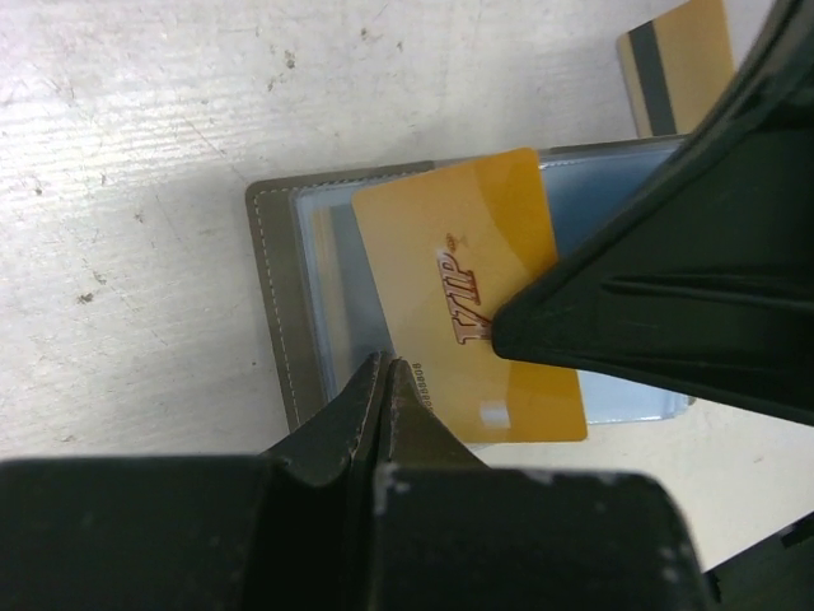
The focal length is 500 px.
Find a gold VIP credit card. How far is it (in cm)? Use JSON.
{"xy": [459, 236], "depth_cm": 13.6}
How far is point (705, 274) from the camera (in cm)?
10.9
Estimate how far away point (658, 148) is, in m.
0.15
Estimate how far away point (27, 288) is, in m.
0.13
